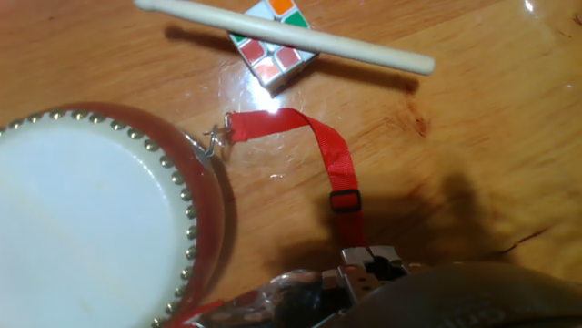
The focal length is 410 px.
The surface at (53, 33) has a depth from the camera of 36.4 cm.
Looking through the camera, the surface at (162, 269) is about 26.5 cm away.
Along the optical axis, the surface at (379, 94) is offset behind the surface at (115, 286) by 11.2 cm.
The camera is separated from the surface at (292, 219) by 37.9 cm.
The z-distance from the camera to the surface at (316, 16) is 37.0 cm.
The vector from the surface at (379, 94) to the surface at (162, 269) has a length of 23.6 cm.
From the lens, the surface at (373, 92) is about 37.5 cm away.
